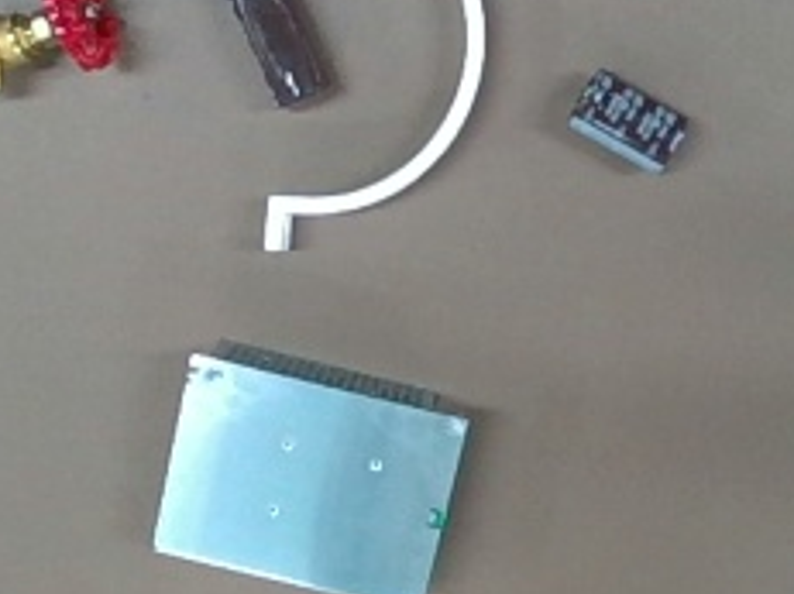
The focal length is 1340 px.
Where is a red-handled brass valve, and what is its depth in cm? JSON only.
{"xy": [77, 25], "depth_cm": 58.1}
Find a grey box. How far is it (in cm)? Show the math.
Location: (314, 472)
Edge pixels: (177, 443), (448, 508)
Size in the image = sqrt((448 - 177)^2 + (508 - 443)^2) = 279 px
Physical size ≈ 12.9 cm
Depth = focal length * physical size / size in the image = 1340 * 12.9 / 279 = 62.0 cm
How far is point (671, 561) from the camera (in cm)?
65.6
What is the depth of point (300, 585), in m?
0.667
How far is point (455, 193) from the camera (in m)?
0.630
